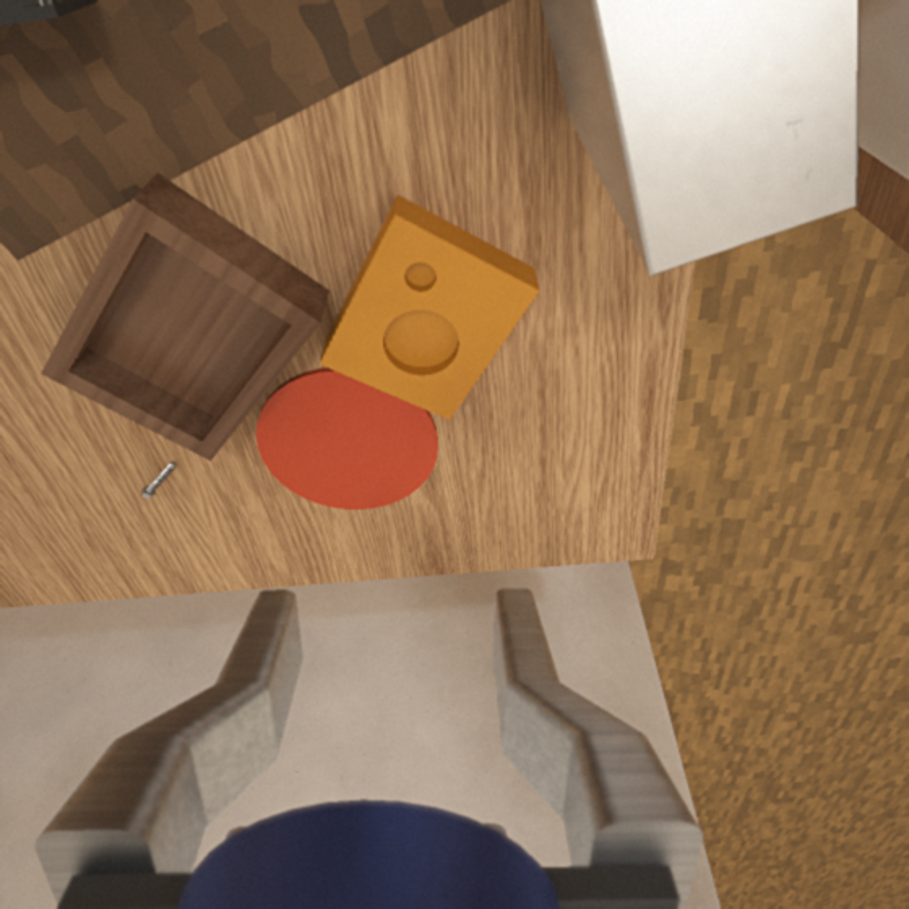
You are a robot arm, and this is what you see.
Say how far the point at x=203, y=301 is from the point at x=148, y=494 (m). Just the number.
0.13
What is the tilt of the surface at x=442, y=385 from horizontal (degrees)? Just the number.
0
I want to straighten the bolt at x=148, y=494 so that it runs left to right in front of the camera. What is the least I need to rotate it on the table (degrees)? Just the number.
46
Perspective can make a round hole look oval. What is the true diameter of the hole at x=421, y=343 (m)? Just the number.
0.03
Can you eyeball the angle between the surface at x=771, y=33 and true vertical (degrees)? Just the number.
90
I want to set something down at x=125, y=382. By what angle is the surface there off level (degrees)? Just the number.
90
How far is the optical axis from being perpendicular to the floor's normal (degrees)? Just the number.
49
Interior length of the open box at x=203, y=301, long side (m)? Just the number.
0.08
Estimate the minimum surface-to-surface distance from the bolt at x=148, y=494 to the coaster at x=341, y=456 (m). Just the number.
0.05
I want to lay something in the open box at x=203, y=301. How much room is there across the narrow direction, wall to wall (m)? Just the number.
0.06
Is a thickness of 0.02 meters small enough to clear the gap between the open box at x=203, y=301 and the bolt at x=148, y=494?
Yes
